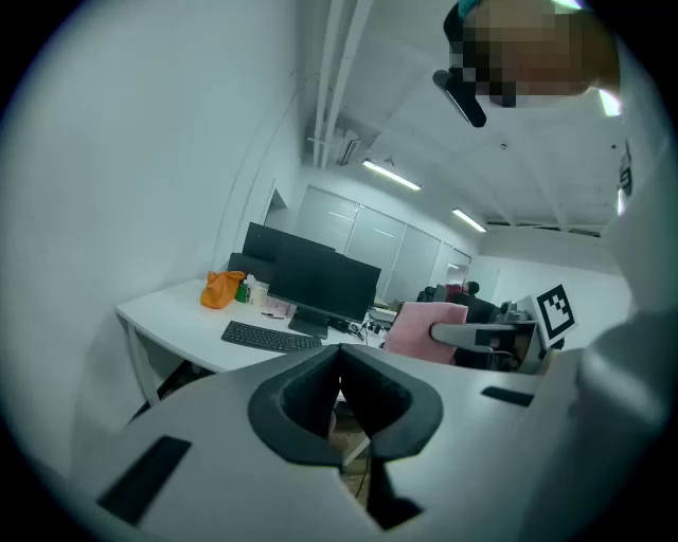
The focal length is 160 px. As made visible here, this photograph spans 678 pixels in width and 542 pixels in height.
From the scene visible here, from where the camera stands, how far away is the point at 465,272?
13.574 ft

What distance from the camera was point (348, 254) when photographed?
3.461 meters

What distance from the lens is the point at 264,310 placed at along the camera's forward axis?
0.848m

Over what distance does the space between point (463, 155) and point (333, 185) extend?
2.654 meters

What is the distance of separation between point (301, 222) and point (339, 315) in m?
2.755

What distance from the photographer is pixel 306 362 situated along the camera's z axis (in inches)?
3.15

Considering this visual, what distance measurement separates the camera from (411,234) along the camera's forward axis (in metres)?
3.638

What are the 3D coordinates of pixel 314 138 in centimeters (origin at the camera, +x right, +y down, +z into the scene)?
(-37.3, -204.0, 205.1)

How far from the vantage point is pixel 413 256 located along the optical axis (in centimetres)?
373.7

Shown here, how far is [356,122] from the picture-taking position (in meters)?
2.249

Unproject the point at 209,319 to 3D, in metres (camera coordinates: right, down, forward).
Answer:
(-0.559, 0.215, 0.568)

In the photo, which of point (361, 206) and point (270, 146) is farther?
point (361, 206)

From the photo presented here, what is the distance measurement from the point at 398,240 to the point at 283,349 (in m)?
3.600

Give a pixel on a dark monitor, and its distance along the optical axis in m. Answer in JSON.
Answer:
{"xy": [323, 281], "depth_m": 0.816}

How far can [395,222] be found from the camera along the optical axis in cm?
353.2

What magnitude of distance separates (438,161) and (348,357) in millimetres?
3948

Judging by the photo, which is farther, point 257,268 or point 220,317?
point 257,268

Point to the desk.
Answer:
(170, 313)

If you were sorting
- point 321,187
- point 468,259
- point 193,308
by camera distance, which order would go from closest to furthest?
point 193,308, point 321,187, point 468,259
